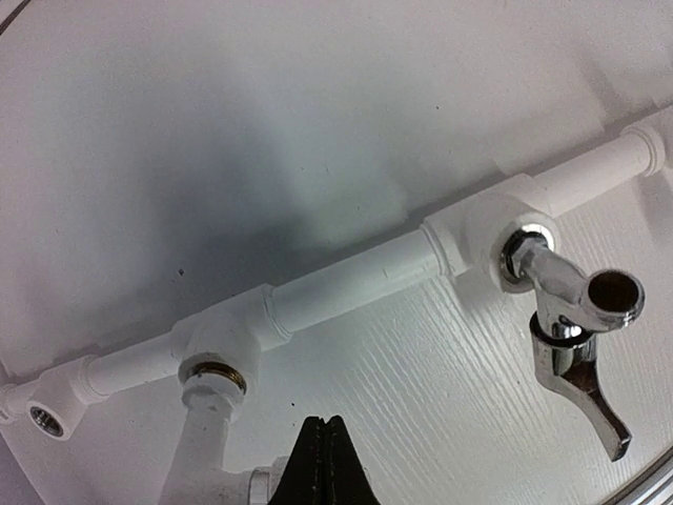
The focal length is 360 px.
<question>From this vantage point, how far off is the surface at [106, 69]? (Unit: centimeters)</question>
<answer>~21.7 cm.</answer>
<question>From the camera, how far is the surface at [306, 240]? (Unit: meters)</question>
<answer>~0.200 m.</answer>
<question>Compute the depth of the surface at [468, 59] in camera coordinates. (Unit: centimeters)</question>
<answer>~18.7 cm.</answer>
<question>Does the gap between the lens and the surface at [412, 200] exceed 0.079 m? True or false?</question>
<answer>True.</answer>
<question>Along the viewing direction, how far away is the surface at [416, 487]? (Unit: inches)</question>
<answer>~7.7 in.</answer>
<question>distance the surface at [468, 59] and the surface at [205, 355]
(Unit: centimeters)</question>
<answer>~21.7 cm.</answer>
